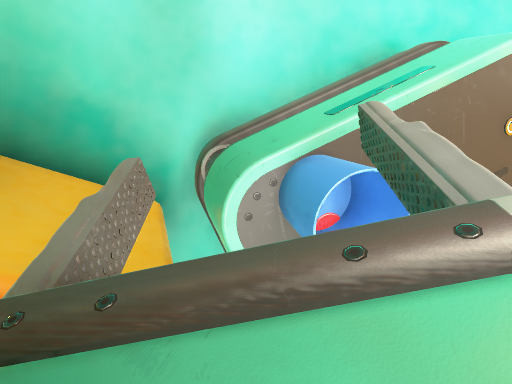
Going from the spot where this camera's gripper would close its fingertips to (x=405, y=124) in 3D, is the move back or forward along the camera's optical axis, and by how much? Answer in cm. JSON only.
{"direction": "back", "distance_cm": 4.7}

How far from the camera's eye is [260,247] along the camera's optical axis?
0.252 ft

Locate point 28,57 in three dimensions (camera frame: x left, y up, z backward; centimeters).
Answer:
(30.1, 17.8, -47.9)

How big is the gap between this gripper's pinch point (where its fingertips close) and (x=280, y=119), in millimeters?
320

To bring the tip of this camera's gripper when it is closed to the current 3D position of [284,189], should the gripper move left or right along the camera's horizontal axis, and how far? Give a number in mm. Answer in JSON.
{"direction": "right", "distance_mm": 30}

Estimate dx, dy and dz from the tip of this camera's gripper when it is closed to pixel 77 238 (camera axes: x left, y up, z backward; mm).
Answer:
(58, -36, 61)

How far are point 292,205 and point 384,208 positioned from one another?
85 mm

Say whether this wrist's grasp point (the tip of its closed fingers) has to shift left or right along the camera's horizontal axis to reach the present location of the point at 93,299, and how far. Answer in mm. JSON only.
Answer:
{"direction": "left", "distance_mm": 31}

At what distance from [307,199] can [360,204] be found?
92mm

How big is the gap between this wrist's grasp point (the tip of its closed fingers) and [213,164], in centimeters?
25.4

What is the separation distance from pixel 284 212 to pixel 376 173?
9.3 cm

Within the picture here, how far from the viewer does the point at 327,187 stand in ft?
0.913

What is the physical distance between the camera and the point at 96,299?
0.245 feet

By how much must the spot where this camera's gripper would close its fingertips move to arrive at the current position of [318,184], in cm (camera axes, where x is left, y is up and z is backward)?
(-5.3, -1.4, -10.7)

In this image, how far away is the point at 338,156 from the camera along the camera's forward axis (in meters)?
0.370

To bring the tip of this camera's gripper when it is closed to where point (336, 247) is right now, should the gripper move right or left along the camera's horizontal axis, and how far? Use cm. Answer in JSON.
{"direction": "right", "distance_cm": 1.8}

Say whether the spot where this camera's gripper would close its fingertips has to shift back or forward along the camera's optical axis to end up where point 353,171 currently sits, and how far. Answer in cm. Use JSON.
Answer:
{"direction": "forward", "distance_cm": 9.3}

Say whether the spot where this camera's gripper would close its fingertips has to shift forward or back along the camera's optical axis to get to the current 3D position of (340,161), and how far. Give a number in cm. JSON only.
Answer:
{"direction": "forward", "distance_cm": 13.1}

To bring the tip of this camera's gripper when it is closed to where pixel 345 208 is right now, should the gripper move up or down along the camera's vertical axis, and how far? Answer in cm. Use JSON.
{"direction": "down", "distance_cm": 3.7}

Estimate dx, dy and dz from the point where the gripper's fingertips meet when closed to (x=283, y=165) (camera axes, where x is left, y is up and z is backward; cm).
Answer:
(-2.9, 0.6, -16.9)
